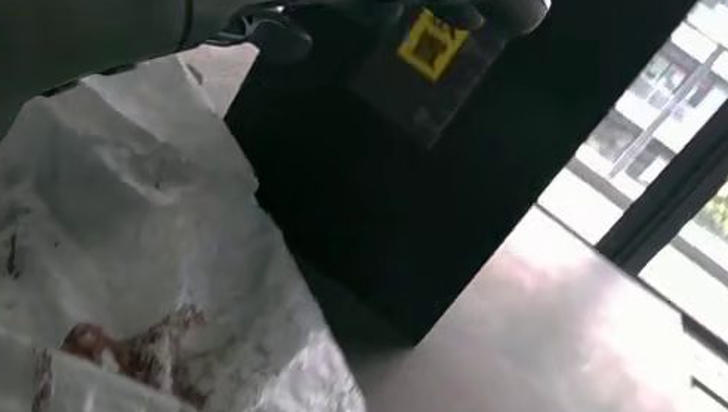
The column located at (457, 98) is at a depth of 25 cm.
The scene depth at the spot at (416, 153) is 26 cm.
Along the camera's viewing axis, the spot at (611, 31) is 22 cm out.
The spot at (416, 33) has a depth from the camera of 24 cm.
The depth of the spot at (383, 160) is 26 cm.
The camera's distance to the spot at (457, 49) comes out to 24 cm.
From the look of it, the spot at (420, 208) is 27 cm from the camera.
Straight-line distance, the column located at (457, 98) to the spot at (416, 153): 3 cm.
